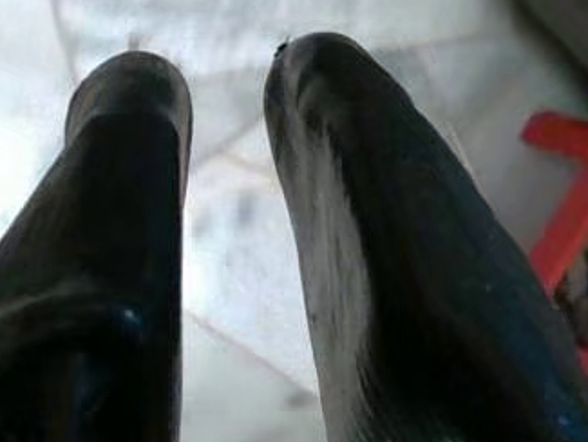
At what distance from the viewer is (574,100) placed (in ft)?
3.627

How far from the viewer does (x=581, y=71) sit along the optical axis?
43.36 inches

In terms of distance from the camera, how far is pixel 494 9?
0.983m

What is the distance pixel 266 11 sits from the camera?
2.632 feet

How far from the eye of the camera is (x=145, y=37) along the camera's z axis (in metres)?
0.727

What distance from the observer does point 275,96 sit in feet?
0.328

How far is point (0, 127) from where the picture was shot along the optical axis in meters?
0.656

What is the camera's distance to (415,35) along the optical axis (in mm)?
923

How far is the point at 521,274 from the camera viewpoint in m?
0.077
